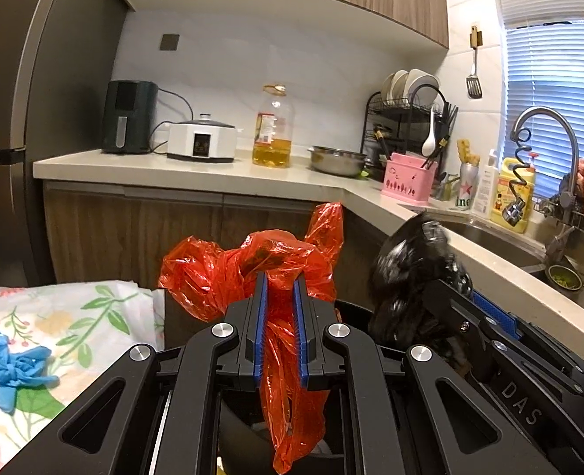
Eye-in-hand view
1. Depth comparison between the spot at (284, 65) and the flowered cloth at (77, 312): which is farther?
The spot at (284, 65).
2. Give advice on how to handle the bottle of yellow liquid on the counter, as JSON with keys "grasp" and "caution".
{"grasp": "hold it firmly around the body", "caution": "keep it upright so the liquid does not spill"}
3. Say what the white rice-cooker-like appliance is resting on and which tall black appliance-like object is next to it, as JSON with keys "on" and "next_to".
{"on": "countertop", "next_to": "black air-fryer-like appliance"}
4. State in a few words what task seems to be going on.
Putting plastic bags in a bin
5. how far away is the red bag at (240, 268) from the camera in this shot
A rough figure will do.
Around 5 inches.
